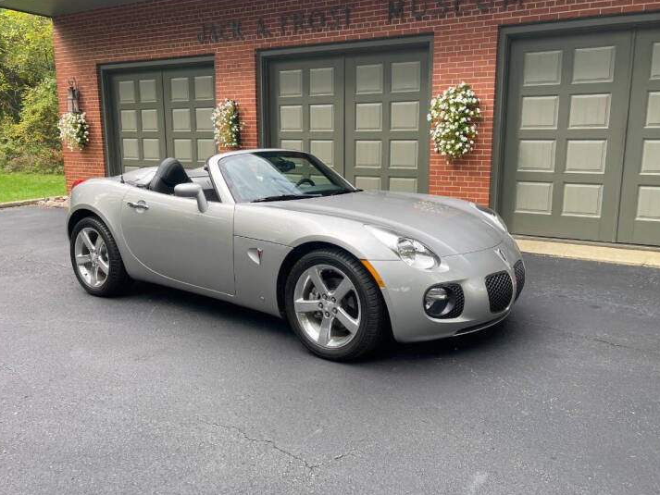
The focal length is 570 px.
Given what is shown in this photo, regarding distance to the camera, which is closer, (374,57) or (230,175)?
(230,175)

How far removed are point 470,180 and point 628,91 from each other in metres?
2.20

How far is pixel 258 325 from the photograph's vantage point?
438 centimetres

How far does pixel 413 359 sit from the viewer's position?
143 inches

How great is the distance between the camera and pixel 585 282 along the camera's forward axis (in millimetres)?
5477

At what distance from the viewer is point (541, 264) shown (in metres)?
6.28

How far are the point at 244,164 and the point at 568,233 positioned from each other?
485 centimetres

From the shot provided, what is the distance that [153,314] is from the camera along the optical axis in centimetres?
467

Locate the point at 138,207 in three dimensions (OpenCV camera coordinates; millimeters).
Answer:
(-1557, -324, 4647)

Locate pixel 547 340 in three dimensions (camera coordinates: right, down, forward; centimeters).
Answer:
(153, 65, 396)

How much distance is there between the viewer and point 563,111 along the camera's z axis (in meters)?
7.22

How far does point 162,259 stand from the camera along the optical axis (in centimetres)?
452

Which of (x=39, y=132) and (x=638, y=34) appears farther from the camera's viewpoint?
(x=39, y=132)

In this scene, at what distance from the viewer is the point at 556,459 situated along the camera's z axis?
250cm

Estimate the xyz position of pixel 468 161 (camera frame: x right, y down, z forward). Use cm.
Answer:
(192, -119, 777)

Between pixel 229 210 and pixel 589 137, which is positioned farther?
pixel 589 137

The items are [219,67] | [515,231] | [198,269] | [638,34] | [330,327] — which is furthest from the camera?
[219,67]

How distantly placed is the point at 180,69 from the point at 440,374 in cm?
888

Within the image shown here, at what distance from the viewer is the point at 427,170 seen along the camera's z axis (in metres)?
8.35

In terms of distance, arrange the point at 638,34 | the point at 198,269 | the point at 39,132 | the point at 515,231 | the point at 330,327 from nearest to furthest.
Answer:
the point at 330,327 → the point at 198,269 → the point at 638,34 → the point at 515,231 → the point at 39,132

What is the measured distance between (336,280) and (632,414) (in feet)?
5.97

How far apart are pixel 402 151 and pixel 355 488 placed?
673cm

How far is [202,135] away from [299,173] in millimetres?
6335
